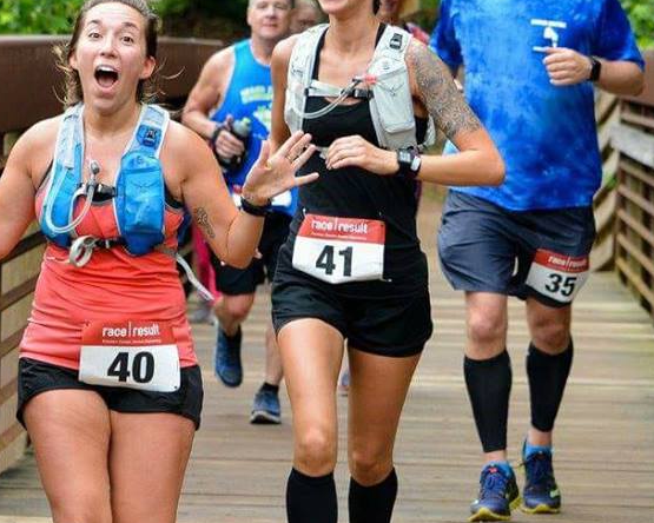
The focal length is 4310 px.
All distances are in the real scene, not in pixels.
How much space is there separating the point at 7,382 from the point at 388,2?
2828mm

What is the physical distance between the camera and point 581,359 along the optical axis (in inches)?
879

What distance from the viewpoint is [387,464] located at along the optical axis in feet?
37.3

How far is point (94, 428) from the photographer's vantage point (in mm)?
9708

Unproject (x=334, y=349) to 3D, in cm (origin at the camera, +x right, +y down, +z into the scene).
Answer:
(2, 22, 1094)

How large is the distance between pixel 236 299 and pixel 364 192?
7997 mm

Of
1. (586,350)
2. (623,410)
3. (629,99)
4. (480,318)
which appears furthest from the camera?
(629,99)

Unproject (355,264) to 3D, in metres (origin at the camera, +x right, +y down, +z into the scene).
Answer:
(0.07, 0.01, 10.89)

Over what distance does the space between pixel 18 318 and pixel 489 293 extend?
342 cm

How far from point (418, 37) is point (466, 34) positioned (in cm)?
315

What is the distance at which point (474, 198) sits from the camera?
49.5ft

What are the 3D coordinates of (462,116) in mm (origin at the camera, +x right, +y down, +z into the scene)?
(351, -377, 11177)

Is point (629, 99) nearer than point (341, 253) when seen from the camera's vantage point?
No

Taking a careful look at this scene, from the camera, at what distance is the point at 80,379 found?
31.9 feet

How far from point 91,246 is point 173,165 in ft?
1.01

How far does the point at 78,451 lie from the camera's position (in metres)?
9.60

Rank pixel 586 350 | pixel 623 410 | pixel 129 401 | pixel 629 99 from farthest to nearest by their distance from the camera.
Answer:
pixel 629 99 → pixel 586 350 → pixel 623 410 → pixel 129 401

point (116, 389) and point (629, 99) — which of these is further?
point (629, 99)

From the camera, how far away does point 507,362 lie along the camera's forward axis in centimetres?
1511

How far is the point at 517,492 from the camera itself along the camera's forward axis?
1495 centimetres

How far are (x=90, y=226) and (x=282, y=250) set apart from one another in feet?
5.09

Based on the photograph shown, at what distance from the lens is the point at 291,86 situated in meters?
11.1

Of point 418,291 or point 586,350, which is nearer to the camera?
point 418,291
